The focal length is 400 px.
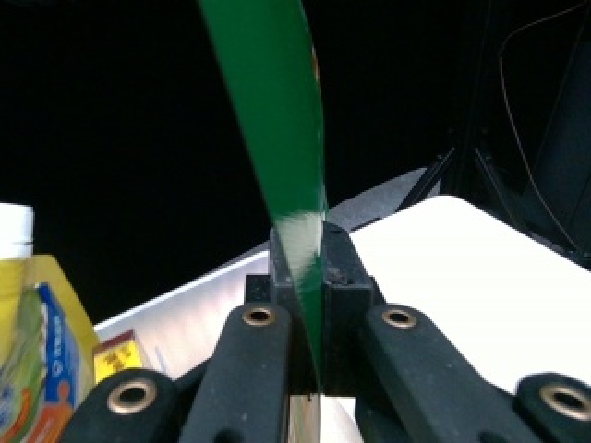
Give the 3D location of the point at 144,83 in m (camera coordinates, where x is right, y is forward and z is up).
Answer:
(-0.259, 0.672, 0.237)

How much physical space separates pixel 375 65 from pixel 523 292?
2.441 feet

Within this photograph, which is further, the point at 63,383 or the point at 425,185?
the point at 425,185

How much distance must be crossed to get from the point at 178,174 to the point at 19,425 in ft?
2.232

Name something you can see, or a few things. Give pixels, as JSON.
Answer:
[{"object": "green pouch", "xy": [281, 119]}]

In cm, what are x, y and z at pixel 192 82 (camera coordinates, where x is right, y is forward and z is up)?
(-18.6, 71.5, 25.3)

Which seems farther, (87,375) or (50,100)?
(50,100)

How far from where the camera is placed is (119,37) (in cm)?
61.4

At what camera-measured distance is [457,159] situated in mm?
1198

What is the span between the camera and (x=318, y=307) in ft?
0.250

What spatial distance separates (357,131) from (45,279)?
37.46 inches

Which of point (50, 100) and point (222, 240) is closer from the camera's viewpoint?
point (50, 100)

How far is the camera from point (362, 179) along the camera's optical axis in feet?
3.819

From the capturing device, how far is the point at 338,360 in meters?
0.079

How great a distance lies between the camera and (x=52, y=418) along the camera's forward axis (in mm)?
174

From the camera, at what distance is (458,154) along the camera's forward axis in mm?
1184

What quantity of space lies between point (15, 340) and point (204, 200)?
0.725m

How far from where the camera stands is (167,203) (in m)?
0.820
